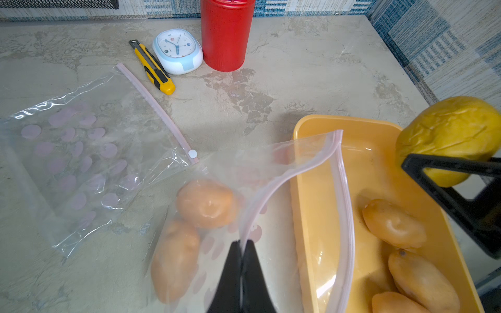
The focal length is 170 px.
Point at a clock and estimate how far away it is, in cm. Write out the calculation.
Position in the image: (176, 48)
Endpoints: (167, 30), (189, 71)
Apparent span = sqrt((189 - 167)^2 + (71 - 30)^2) = 47 px
Real span: about 10.6 cm
Depth = focal length * real span / apparent span = 170 * 10.6 / 47 = 38.3 cm
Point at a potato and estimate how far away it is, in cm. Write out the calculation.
Position in the image: (392, 225)
Endpoints: (383, 240), (403, 211)
Apparent span = sqrt((403 - 383)^2 + (240 - 211)^2) = 35 px
Real span: about 5.4 cm
Depth = focal length * real span / apparent span = 170 * 5.4 / 35 = 26.2 cm
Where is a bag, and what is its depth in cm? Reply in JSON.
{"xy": [96, 142], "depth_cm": 31.3}
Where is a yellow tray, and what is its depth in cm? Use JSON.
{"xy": [376, 178], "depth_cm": 36.6}
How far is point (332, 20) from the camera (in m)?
0.58
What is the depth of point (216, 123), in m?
0.37
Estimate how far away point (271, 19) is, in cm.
52.9
